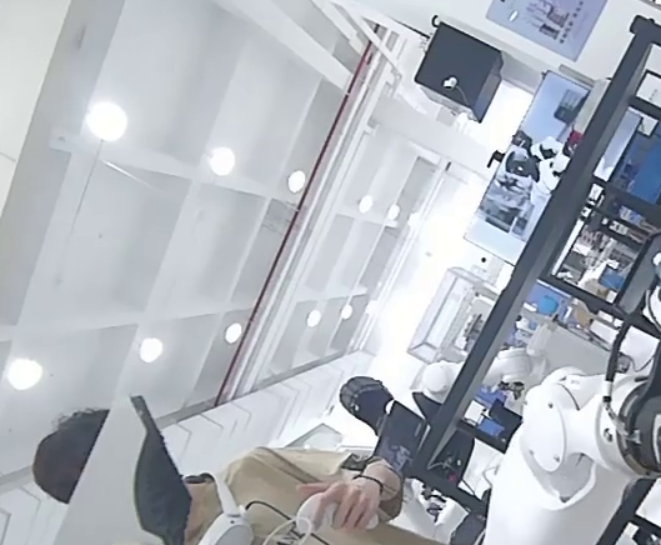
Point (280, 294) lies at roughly 6.37 m from the camera.
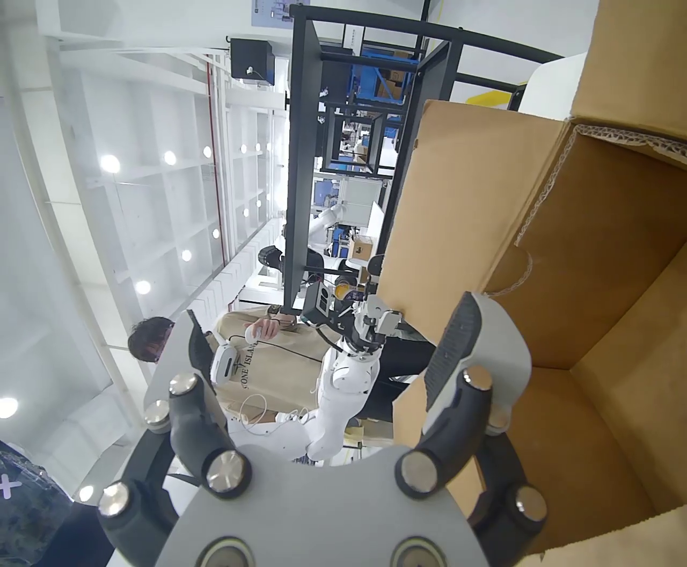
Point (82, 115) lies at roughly 2.91 m from the camera.
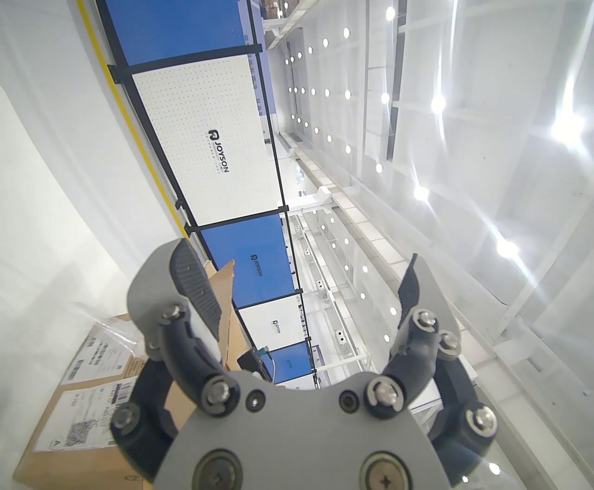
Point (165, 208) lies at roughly 2.12 m from the camera.
